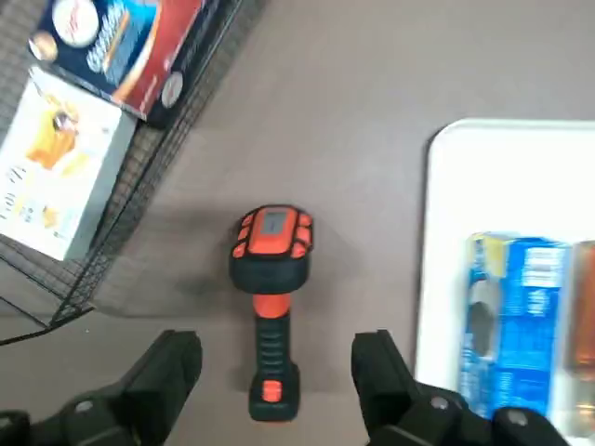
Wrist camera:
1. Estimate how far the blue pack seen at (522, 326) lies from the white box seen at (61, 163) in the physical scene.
I'd say 430 mm.
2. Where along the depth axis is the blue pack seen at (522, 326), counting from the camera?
Approximately 307 mm.
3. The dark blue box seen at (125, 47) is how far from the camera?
Approximately 299 mm.
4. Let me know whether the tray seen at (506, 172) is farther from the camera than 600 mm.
No.
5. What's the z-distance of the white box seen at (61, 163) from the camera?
It's 320 mm away.
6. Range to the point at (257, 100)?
Its depth is about 354 mm.
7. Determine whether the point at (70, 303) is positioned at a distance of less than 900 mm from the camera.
Yes.
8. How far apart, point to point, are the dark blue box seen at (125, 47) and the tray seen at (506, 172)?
Just about 362 mm.
